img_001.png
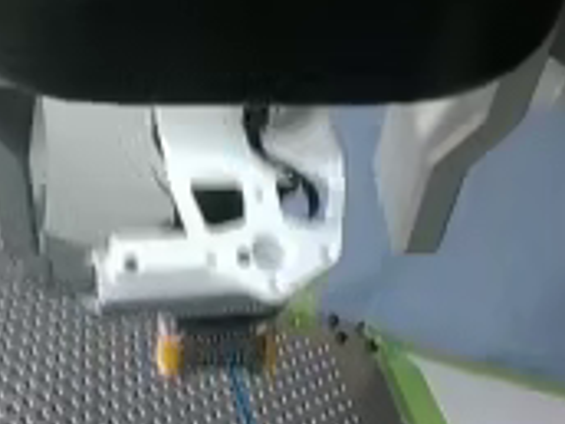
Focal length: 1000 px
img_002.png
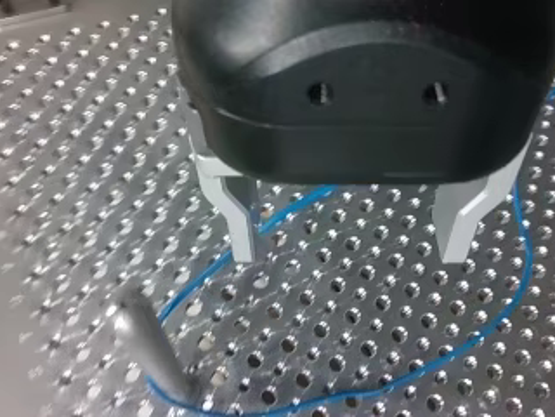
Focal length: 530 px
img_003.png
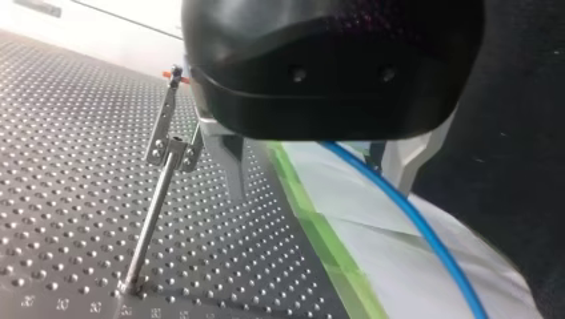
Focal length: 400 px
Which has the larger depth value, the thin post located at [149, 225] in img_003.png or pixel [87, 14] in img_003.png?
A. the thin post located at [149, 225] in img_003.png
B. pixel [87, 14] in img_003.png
B. pixel [87, 14] in img_003.png
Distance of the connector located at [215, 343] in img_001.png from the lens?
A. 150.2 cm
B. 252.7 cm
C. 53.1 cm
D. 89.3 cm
C. 53.1 cm
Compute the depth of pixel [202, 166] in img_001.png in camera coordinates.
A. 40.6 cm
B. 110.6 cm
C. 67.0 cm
A. 40.6 cm
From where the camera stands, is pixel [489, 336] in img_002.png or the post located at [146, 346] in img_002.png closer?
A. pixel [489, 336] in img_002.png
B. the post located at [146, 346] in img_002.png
B. the post located at [146, 346] in img_002.png
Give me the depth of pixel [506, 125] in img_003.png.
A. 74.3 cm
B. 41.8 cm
A. 74.3 cm
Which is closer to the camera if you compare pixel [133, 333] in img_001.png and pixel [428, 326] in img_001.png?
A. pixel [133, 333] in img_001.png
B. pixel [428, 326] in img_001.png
A. pixel [133, 333] in img_001.png
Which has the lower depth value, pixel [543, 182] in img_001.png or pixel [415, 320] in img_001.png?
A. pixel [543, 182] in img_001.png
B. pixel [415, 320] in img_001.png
B. pixel [415, 320] in img_001.png
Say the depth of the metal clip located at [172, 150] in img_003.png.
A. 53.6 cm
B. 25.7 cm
B. 25.7 cm
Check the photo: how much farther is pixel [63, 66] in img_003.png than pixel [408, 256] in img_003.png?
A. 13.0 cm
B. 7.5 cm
A. 13.0 cm
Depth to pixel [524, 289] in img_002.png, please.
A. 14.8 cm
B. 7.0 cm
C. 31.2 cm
C. 31.2 cm
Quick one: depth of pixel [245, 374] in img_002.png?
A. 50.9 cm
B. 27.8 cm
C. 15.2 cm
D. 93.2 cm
B. 27.8 cm
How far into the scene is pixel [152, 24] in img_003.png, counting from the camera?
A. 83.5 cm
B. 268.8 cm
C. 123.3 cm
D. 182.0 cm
C. 123.3 cm
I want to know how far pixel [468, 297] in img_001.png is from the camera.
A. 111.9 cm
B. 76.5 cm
A. 111.9 cm
